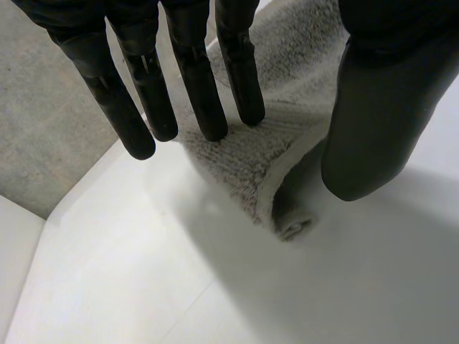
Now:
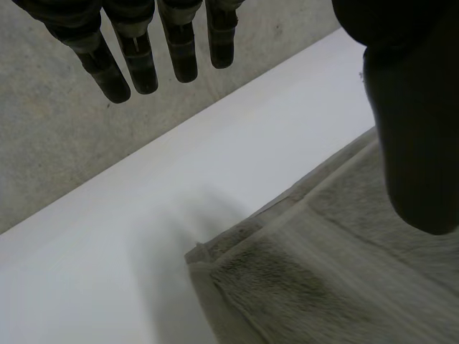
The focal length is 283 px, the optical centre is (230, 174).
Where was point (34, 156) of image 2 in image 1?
[77, 119]
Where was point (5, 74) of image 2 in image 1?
[34, 51]
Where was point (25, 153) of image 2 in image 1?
[69, 117]
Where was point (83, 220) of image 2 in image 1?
[127, 153]
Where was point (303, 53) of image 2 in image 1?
out of view
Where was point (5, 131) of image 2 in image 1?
[49, 102]
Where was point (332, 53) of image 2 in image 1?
out of view
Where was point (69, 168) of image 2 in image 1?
[107, 124]
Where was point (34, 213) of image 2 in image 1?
[90, 168]
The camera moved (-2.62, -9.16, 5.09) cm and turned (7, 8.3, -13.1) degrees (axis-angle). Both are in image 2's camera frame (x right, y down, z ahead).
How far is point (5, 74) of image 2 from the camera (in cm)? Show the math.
In image 1: (34, 51)
Lens distortion: small
Without the rotation = (34, 51) rotated by (-7, -8.3, 13.1) degrees = (13, 32)
Parallax in y = 32 - 74 = -42 px
Pixels from centre = 32 - 174 = -142 px
Depth = (focal length × move down - pixels from centre × move ahead) / parallax = (283 × (-9.16) - (-142) × 5.09) / (-42) = (-2592.28 - (-722.78)) / (-42) = -1869.5 / (-42) = 44.5 cm
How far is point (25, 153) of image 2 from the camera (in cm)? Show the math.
In image 1: (69, 117)
Lens distortion: small
Without the rotation = (69, 117) rotated by (-7, -8.3, 13.1) degrees = (30, 106)
Parallax in y = 106 - 153 = -47 px
Pixels from centre = 106 - 174 = -68 px
Depth = (focal length × move down - pixels from centre × move ahead) / parallax = (283 × (-9.16) - (-68) × 5.09) / (-47) = (-2592.28 - (-346.12)) / (-47) = -2246.16 / (-47) = 47.8 cm
